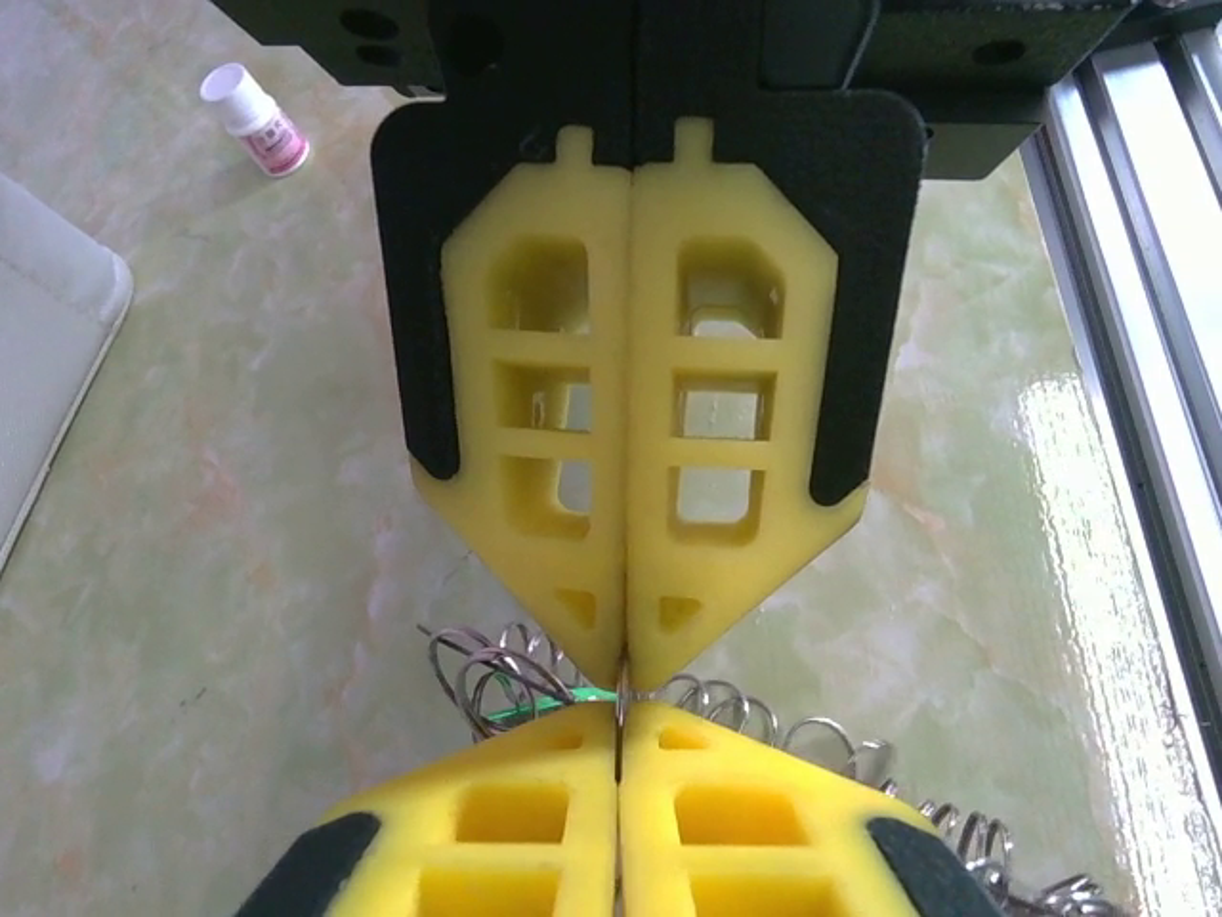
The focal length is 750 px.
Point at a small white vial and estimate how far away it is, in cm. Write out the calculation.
Pixel: (249, 113)
Opposite edges: (235, 138), (274, 101)
Apparent span = sqrt((274 - 235)^2 + (138 - 101)^2) = 54 px
Real span ≈ 2.7 cm
Distance from the camera = focal length * real span / apparent span = 750 * 2.7 / 54 = 37.5 cm
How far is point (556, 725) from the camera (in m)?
0.083
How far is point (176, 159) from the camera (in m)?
0.438
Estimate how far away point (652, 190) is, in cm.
7.1
